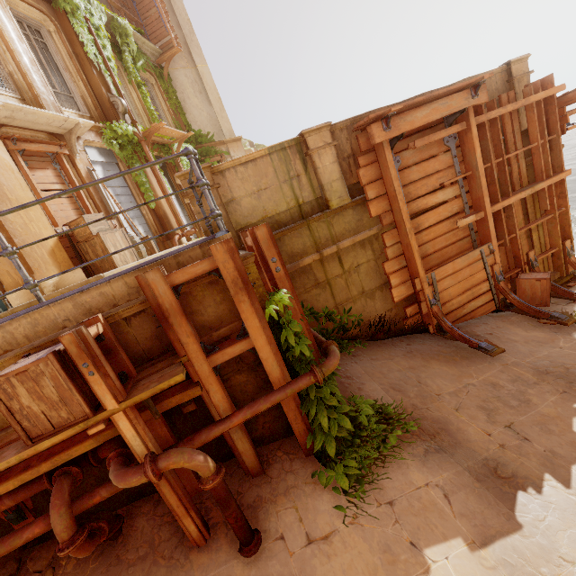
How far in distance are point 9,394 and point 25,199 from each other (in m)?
6.16

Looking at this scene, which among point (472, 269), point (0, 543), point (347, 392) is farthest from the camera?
point (472, 269)

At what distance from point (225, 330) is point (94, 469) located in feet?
7.01

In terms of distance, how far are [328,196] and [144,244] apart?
6317mm

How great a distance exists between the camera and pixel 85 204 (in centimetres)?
827

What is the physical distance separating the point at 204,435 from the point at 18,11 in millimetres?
12954

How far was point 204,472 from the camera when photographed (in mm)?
2662

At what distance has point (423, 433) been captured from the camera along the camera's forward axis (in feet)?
12.8

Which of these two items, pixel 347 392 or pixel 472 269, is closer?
pixel 347 392

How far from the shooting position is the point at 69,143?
8234 millimetres

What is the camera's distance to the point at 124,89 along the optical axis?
1204cm

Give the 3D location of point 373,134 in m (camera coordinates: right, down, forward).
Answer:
(1.50, -2.70, 5.07)

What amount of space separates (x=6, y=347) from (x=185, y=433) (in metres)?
2.08

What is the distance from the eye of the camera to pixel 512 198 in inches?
253

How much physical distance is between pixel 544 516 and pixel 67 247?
9758 millimetres

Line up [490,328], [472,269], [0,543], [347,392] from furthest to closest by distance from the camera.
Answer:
[472,269] > [490,328] > [347,392] > [0,543]

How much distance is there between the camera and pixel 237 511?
2.85 metres

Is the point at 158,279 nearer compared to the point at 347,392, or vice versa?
the point at 158,279

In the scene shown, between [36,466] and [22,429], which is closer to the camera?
[22,429]

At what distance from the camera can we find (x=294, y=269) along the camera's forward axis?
18.0 feet

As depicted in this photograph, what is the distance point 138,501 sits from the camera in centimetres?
345

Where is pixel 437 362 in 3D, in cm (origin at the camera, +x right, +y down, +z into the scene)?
(270, 134, 520)

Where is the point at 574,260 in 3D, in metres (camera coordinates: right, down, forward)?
(7.22, -0.69, 7.25)
